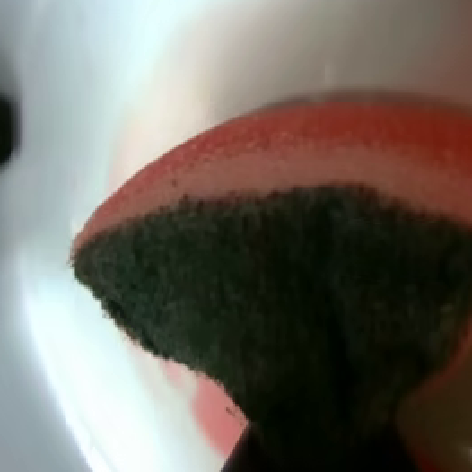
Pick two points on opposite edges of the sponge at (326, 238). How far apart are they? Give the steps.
Physical size ≈ 5.0 cm
Edge pixels: (191, 365), (462, 111)
Apparent size = sqrt((462 - 191)^2 + (365 - 111)^2) = 371 px
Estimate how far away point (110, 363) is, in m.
0.125
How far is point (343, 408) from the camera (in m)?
0.066
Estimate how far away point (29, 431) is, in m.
0.133
